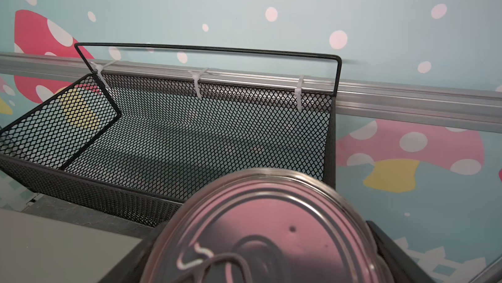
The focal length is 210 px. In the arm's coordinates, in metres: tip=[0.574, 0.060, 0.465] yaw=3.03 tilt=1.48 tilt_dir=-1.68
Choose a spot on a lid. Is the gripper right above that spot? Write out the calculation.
Lid: pixel (266, 244)
Where the gripper would land: (264, 236)
Offset right in the picture ≈ 0.000 m
Offset up in the picture ≈ -0.011 m
Picture right, in the arm's axes = (cos(yaw), sin(yaw)) = (cos(3.03), sin(3.03)) = (-0.994, 0.111)
Picture up, in the arm's axes = (-sin(yaw), cos(yaw)) = (-0.111, -0.994)
Move = offset right × picture right + offset up × picture up = 0.000 × (-0.994, 0.111) + (-0.011) × (-0.111, -0.994) = (0.001, 0.011) m
Target = tip + move = (0.574, 0.060) + (0.001, 0.011) = (0.575, 0.071) m
Length of the move = √(0.001² + 0.011²) = 0.011 m
Lined up (within 0.02 m)? 0.011 < 0.02, so yes
